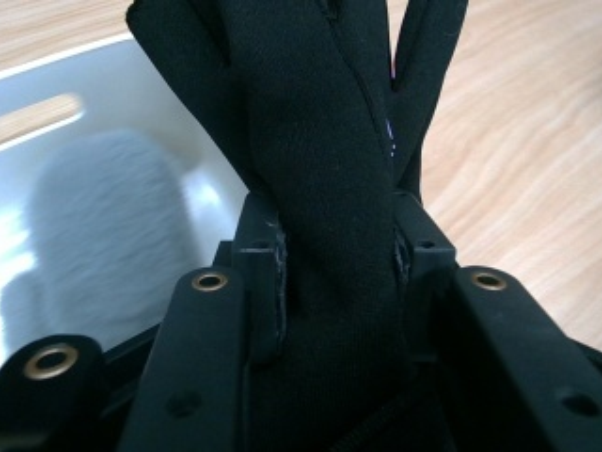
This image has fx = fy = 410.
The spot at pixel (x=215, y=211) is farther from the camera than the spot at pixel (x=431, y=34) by 0.173 metres.
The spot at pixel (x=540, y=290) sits 0.307 metres from the camera.
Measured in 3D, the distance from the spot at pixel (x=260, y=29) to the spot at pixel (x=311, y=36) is 0.011 metres.
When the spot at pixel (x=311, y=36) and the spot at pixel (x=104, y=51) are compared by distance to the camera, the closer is the spot at pixel (x=311, y=36).
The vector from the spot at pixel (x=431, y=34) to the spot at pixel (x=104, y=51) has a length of 0.173 metres.
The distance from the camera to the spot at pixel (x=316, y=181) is 0.089 metres.
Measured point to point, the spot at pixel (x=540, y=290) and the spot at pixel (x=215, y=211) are 0.247 metres apart.
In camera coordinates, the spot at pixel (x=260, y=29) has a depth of 0.086 metres.
